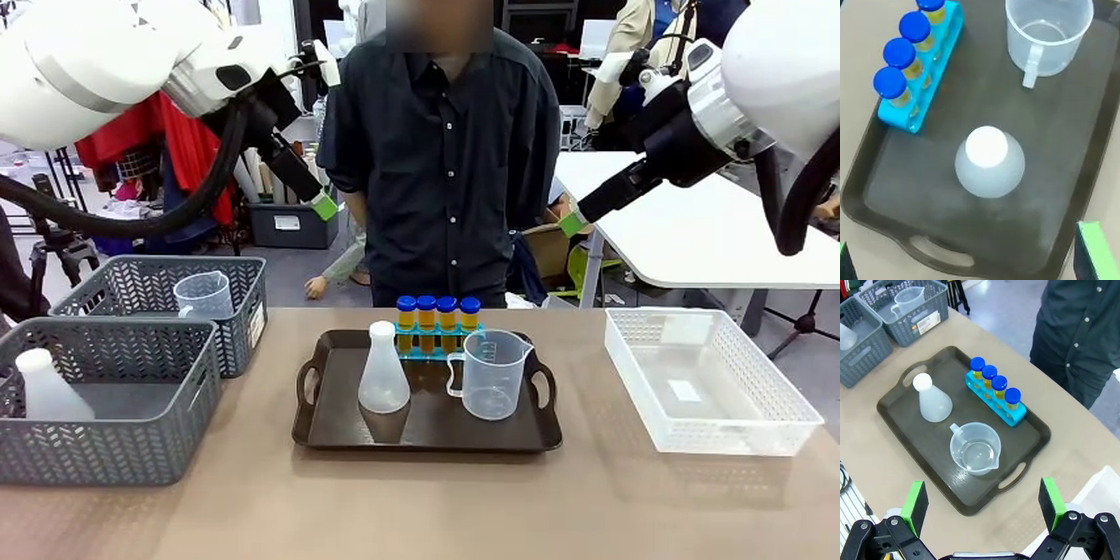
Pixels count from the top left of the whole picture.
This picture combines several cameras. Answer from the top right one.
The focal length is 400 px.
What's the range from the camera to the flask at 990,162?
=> The flask at 990,162 sits about 36.3 centimetres away.
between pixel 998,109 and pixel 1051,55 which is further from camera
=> Looks like pixel 998,109.
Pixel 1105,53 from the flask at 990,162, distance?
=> Close to 26.4 centimetres.
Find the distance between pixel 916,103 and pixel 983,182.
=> Around 13.8 centimetres, point to point.
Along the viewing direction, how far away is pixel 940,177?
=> The depth is 50.4 centimetres.
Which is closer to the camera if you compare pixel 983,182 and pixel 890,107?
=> Pixel 983,182 is in front.
